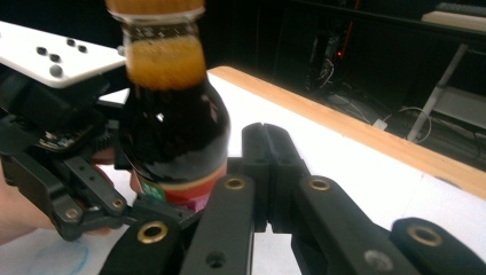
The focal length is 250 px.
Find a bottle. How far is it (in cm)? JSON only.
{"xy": [174, 123], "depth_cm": 12.6}
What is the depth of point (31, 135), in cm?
14.4
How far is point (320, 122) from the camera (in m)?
0.468
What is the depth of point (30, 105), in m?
0.140
